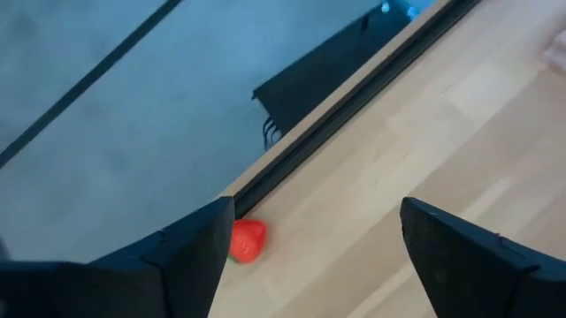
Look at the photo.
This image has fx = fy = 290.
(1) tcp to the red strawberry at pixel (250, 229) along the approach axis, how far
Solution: 14.5 cm
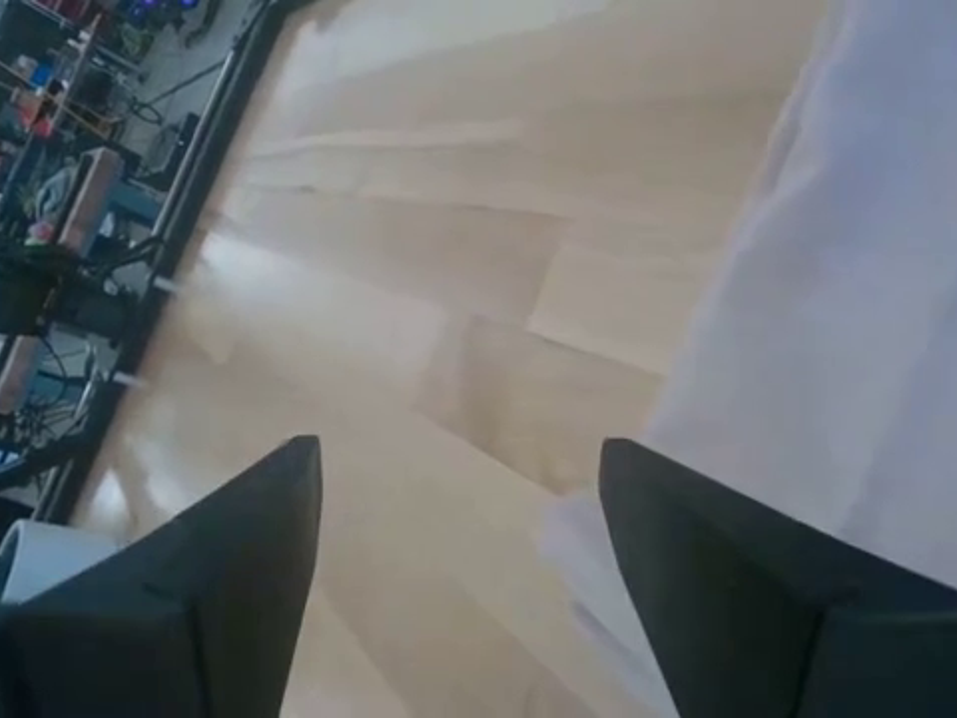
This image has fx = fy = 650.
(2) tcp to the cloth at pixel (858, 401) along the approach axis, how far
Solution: 3.4 cm
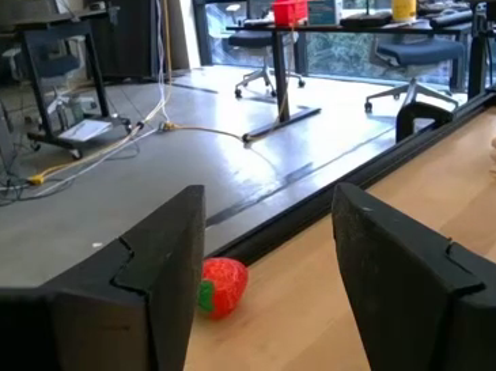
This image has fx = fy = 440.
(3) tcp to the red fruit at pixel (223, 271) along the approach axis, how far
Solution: 18.2 cm
